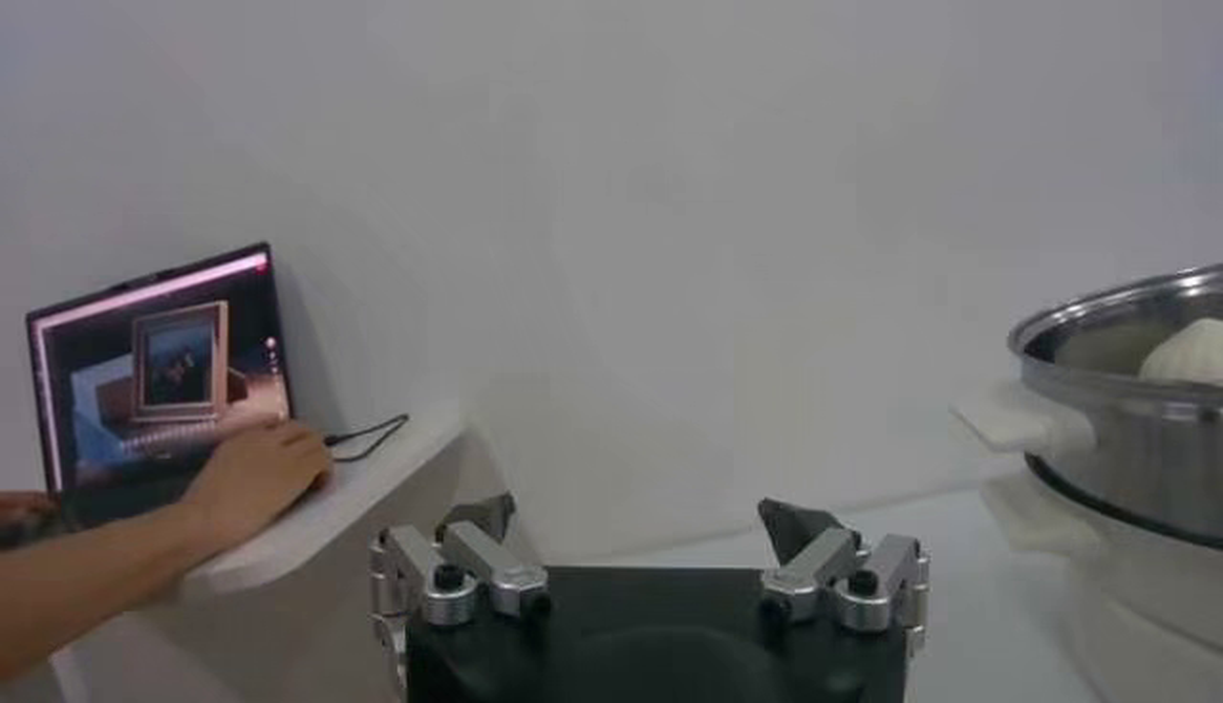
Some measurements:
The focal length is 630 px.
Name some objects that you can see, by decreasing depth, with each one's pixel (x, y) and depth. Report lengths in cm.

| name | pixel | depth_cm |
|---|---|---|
| black laptop | [136, 383] | 74.0 |
| metal steamer pot | [1124, 480] | 30.2 |

